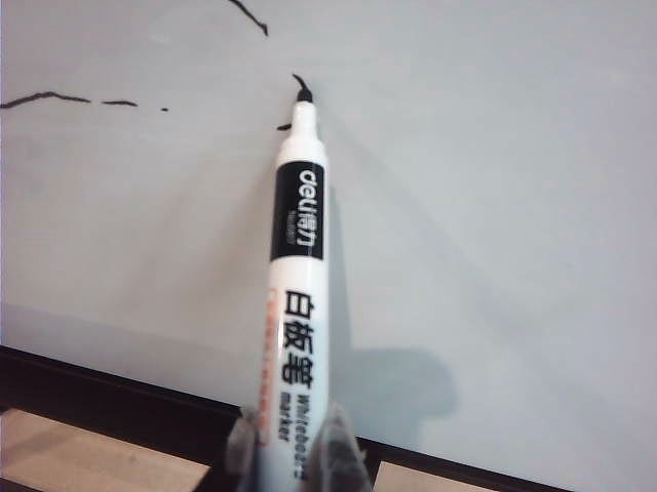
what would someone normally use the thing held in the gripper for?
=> it's normally used for writing or drawing on a surface that can be wiped clean.
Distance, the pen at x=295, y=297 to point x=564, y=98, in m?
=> ~0.090 meters
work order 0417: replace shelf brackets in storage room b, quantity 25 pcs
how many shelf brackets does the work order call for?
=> it calls for 25 pcs.
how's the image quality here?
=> it's a bit soft and grainy, with the gripper tips at the bottom looking blurry.
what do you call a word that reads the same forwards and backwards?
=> it's called a palindrome.
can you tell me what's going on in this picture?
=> a gripper is holding a white deli marker against a whiteboard that has a few black strokes on it.
